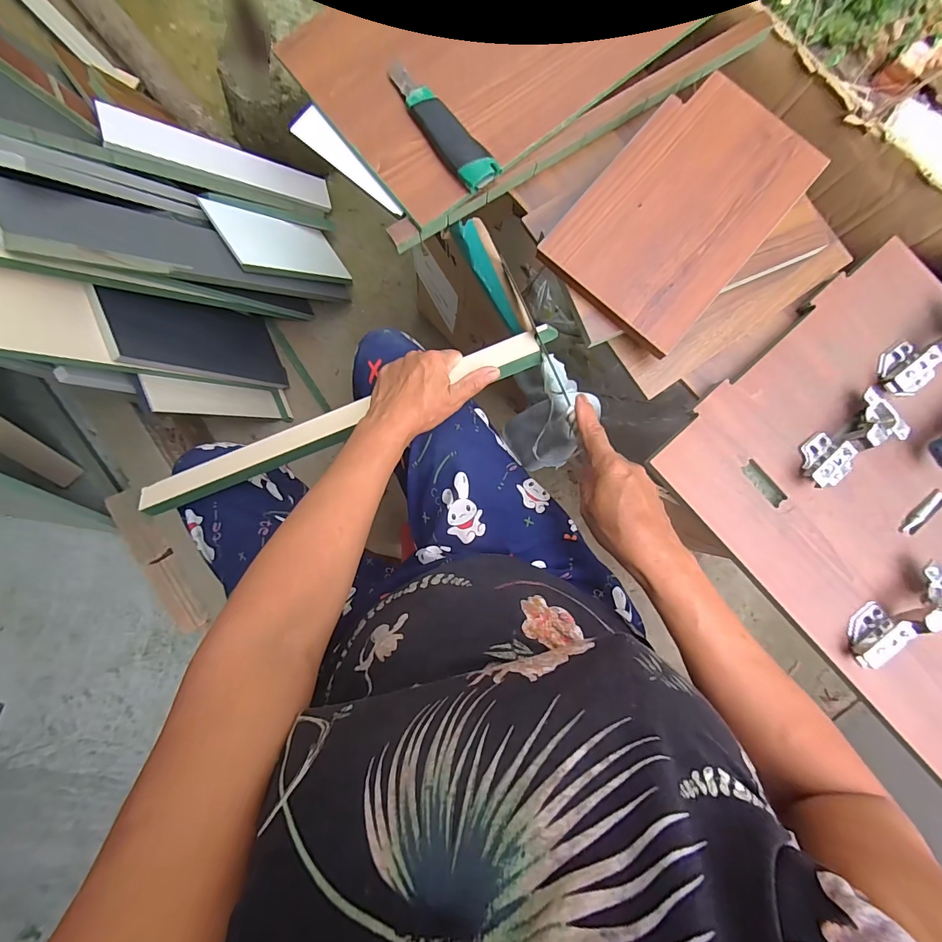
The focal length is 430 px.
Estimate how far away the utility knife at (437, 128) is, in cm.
43.6
